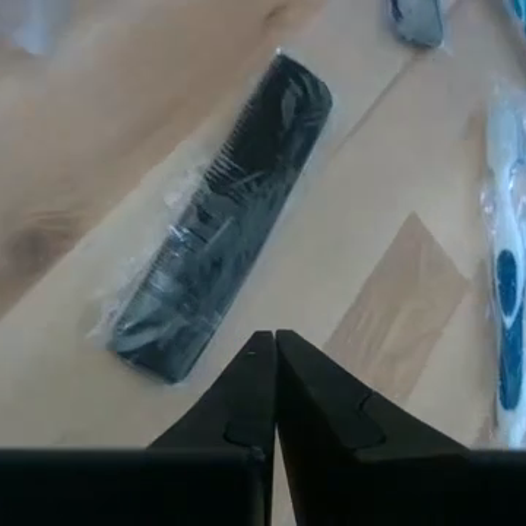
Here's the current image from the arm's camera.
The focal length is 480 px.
What's the actual width across the comb? Reply in plain English.
Answer:
Best guess: 2.9 centimetres.
What depth would a depth sensor at the camera report for the comb? Reply in plain English.
Answer:
Somewhere near 15.6 centimetres.
